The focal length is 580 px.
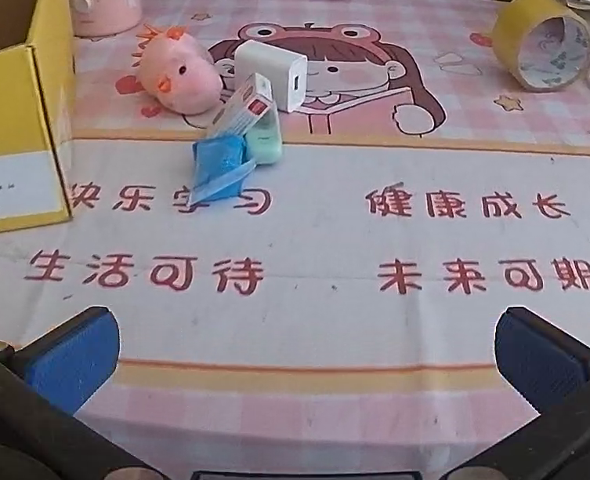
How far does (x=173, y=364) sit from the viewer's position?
10.82 inches

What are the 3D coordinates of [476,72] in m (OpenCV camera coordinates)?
(0.172, -0.155, 0.513)

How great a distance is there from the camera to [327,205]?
14.37 inches

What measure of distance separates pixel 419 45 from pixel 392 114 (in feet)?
0.469

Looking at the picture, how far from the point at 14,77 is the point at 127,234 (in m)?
0.114

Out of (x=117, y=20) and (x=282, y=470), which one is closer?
(x=282, y=470)

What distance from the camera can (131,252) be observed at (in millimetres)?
327

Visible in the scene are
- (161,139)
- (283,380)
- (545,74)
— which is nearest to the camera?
(283,380)

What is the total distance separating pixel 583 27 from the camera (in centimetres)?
45.1

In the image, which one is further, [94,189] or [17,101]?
[94,189]

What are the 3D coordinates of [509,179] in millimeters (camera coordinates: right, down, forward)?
(151, -40, 390)

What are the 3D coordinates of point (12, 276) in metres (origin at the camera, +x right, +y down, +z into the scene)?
(-0.162, 0.025, 0.307)

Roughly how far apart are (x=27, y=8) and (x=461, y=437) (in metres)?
0.453

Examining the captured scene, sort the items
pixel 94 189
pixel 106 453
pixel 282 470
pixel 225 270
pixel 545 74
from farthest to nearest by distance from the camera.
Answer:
pixel 545 74 → pixel 94 189 → pixel 225 270 → pixel 282 470 → pixel 106 453

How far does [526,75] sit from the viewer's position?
1.587ft

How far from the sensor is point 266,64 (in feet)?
1.393

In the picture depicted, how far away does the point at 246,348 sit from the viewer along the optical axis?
28.3 cm

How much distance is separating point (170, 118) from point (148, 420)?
253 mm

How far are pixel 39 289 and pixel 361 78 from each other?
1.071 ft

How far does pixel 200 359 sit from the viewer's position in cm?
27.8

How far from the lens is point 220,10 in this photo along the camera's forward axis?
599 mm

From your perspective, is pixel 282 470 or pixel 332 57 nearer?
pixel 282 470

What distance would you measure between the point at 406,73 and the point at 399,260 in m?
0.241
